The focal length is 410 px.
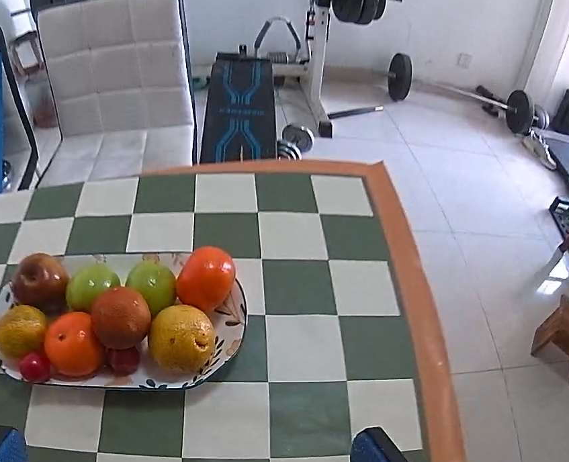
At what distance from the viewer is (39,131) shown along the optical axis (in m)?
1.859

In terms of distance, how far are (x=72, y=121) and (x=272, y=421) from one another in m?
1.056

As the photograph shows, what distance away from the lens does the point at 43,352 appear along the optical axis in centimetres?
32.3

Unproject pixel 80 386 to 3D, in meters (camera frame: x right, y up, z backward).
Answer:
(-0.181, -0.137, -0.320)

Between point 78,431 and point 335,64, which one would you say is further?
point 335,64

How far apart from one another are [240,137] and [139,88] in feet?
1.893

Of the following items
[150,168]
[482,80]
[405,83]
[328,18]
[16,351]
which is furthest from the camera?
[482,80]

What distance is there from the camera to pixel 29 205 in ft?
1.638

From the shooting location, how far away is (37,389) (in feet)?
1.095

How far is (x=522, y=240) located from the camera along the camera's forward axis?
166.5cm

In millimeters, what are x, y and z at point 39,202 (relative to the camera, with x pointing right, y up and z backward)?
(-334, 52, -505)

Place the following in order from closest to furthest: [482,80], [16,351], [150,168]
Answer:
[16,351] < [150,168] < [482,80]

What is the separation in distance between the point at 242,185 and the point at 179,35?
644 mm

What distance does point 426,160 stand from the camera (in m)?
1.918

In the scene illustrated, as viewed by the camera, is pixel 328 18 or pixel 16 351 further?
pixel 328 18

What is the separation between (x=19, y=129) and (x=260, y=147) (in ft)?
2.839

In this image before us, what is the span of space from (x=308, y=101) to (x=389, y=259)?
177.1 centimetres

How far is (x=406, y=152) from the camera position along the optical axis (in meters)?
1.931

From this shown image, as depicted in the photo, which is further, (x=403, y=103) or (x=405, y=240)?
(x=403, y=103)

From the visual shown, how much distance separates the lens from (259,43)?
1996 millimetres

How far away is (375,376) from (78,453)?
29.9 cm

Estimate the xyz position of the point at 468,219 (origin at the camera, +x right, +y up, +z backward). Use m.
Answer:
(0.803, 0.080, -1.681)

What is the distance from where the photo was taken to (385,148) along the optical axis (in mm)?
1928
